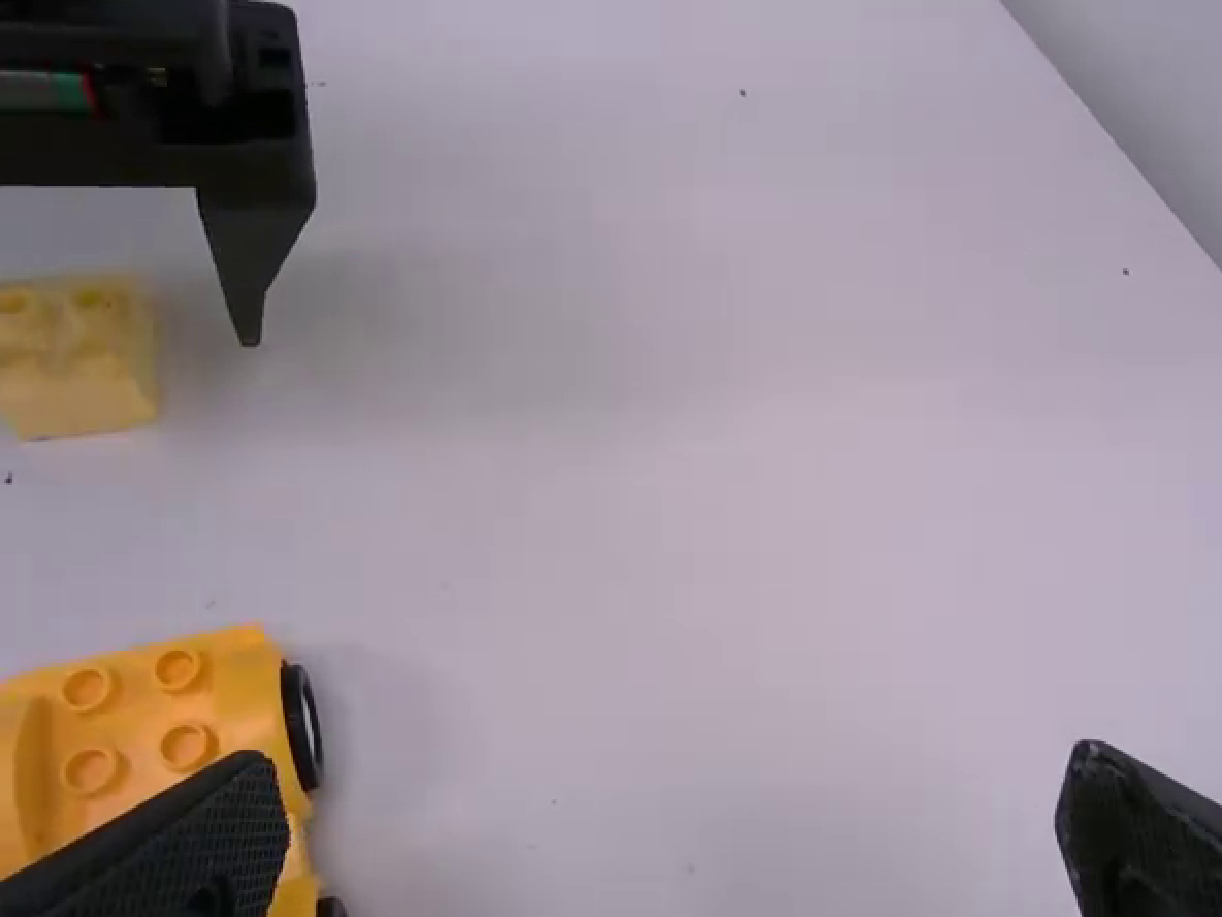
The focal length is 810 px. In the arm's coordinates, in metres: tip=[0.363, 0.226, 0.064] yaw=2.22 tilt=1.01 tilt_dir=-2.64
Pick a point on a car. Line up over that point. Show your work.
Car: pixel (104, 732)
Going straight down, the gripper lands at: (572, 881)
Offset right in the picture ≈ -0.094 m
Offset up in the picture ≈ 0.021 m
Picture right, in the arm's axes = (cos(yaw), sin(yaw)) = (cos(2.22), sin(2.22)) = (-0.605, 0.797)
Picture up, in the arm's axes = (-sin(yaw), cos(yaw)) = (-0.797, -0.605)
Move = offset right · picture right + offset up · picture up = -0.094 · (-0.605, 0.797) + 0.021 · (-0.797, -0.605) = (0.040, -0.088) m
Target = tip + move = (0.363, 0.226) + (0.040, -0.088) = (0.403, 0.138) m
Distance to move = √(0.040² + (-0.088)²) = 0.097 m
Already lined up (within 0.02 m)? 0.097 ≥ 0.02, so no
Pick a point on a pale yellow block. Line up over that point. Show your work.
Pale yellow block: pixel (75, 331)
Going straight down, the gripper lands at: (572, 881)
Offset right in the picture ≈ -0.130 m
Offset up in the picture ≈ 0.116 m
Picture right, in the arm's axes = (cos(yaw), sin(yaw)) = (cos(2.22), sin(2.22)) = (-0.605, 0.797)
Picture up, in the arm's axes = (-sin(yaw), cos(yaw)) = (-0.797, -0.605)
Move = offset right · picture right + offset up · picture up = -0.130 · (-0.605, 0.797) + 0.116 · (-0.797, -0.605) = (-0.014, -0.174) m
Target = tip + move = (0.363, 0.226) + (-0.014, -0.174) = (0.349, 0.052) m
Distance to move = √((-0.014)² + (-0.174)²) = 0.175 m
Already lined up (within 0.02 m)? 0.175 ≥ 0.02, so no
